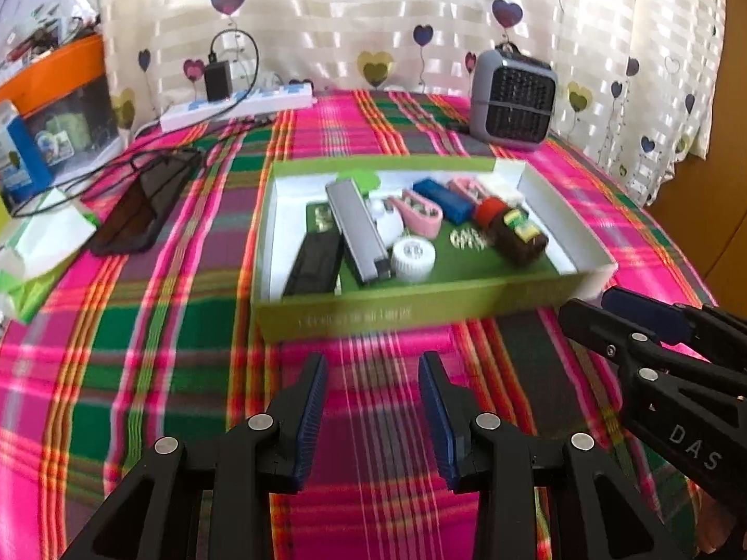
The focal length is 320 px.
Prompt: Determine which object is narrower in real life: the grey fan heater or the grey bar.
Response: The grey bar.

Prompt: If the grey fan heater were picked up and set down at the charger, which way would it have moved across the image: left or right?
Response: Left.

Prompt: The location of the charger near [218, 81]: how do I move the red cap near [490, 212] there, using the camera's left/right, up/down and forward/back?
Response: Left 32.5 cm; up 25.6 cm; forward 16.5 cm.

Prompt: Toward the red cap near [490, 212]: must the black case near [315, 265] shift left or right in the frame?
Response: Right.

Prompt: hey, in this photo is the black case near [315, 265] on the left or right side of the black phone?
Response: Right.

